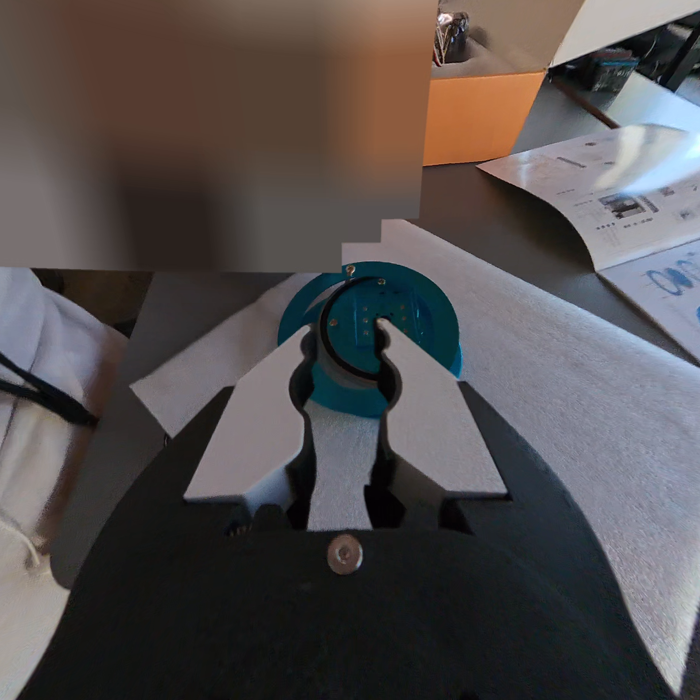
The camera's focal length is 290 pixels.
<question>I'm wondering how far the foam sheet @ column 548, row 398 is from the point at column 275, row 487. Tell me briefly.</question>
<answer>Approximately 19.9 cm.</answer>
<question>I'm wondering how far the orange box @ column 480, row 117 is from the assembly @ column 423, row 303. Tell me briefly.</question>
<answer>Approximately 27.8 cm.</answer>
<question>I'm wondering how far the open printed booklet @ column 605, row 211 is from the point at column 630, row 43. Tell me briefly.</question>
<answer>Approximately 178.9 cm.</answer>
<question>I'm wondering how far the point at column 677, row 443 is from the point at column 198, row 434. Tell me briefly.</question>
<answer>Approximately 26.5 cm.</answer>
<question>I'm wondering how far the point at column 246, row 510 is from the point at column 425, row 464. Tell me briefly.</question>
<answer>Approximately 4.1 cm.</answer>
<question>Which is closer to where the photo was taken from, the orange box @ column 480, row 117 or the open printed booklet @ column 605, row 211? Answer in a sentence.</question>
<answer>The open printed booklet sits closer.</answer>
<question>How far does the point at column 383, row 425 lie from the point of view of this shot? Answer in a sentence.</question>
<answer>It's roughly 7.9 cm from the lens.</answer>
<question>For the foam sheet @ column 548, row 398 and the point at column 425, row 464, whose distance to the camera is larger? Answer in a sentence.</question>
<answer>I think the foam sheet @ column 548, row 398.</answer>
